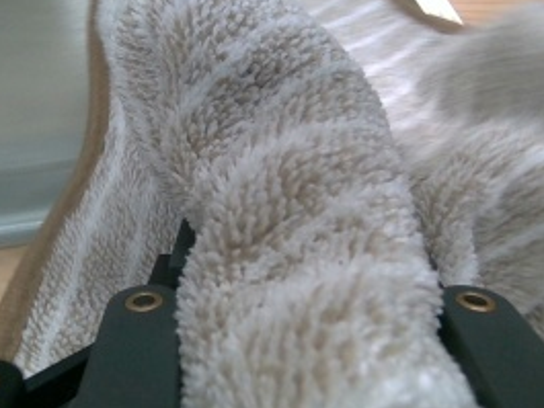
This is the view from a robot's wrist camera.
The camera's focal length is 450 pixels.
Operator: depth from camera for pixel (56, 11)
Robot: It's about 187 millimetres away.
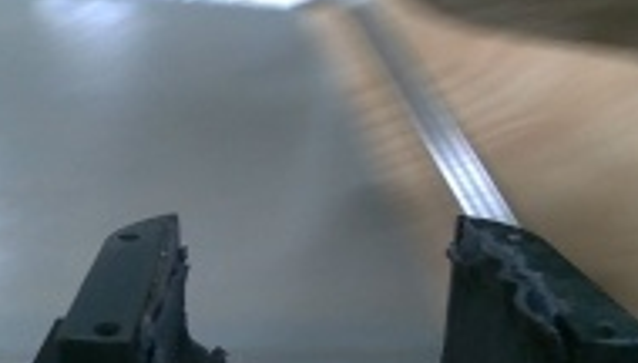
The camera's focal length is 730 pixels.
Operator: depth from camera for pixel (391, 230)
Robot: It's about 226 millimetres away.
